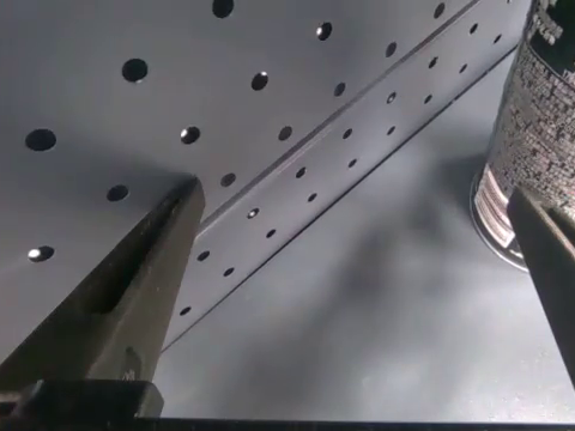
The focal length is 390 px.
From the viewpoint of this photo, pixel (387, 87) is 0.152 m away.
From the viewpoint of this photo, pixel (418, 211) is 0.176 m away.
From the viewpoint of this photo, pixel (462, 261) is 0.163 m away.
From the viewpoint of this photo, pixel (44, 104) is 0.084 m away.
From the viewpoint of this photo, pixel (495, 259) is 0.161 m away.
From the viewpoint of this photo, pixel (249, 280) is 0.180 m away.
